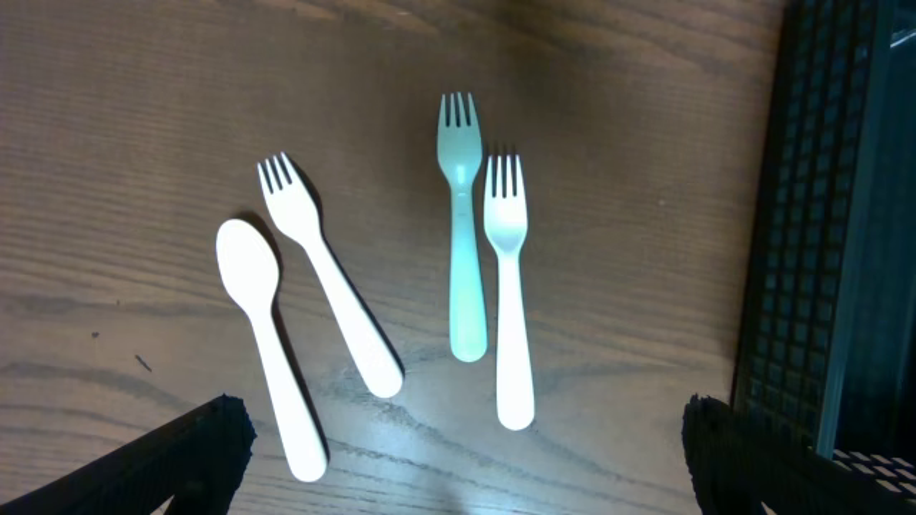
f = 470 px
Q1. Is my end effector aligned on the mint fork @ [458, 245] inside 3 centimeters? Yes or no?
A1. no

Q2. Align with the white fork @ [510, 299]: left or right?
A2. I'd say right.

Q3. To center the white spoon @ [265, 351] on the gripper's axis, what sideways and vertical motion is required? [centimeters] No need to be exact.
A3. You'd move 12 centimeters to the left and 10 centimeters down.

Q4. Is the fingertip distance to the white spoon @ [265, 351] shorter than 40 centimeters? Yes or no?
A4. yes

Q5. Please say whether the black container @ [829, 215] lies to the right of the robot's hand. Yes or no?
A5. yes

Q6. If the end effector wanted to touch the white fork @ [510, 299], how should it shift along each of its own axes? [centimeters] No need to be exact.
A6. The fingertips will meet the white fork @ [510, 299] after a gripper-frame move of 3 centimeters to the right, 7 centimeters down and 17 centimeters forward.

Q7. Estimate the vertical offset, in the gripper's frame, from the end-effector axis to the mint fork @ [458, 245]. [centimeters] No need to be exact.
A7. The up/down move of the end effector in its own frame that lines it up with the mint fork @ [458, 245] is 4 centimeters down.

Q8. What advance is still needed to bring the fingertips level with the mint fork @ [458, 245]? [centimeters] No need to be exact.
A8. Roughly 18 centimeters.

